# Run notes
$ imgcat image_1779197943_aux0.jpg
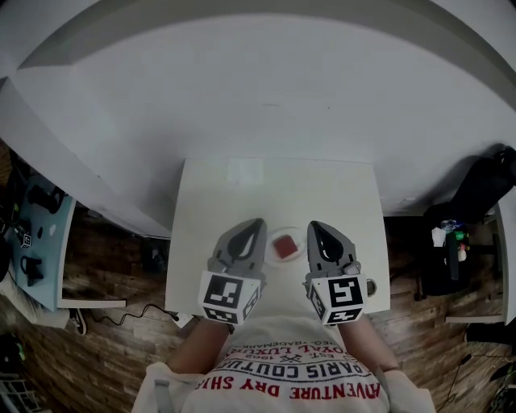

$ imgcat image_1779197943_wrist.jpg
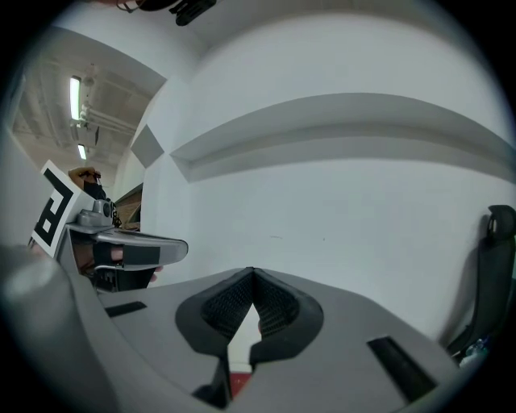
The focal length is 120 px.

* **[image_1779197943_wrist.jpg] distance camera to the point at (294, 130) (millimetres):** 448
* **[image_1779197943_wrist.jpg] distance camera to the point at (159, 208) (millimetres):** 556
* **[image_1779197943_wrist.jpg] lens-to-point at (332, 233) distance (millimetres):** 367
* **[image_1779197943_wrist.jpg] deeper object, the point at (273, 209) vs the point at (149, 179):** point at (149, 179)
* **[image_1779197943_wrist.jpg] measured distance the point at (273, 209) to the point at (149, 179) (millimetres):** 833
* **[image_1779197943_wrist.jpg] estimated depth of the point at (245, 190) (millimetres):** 524
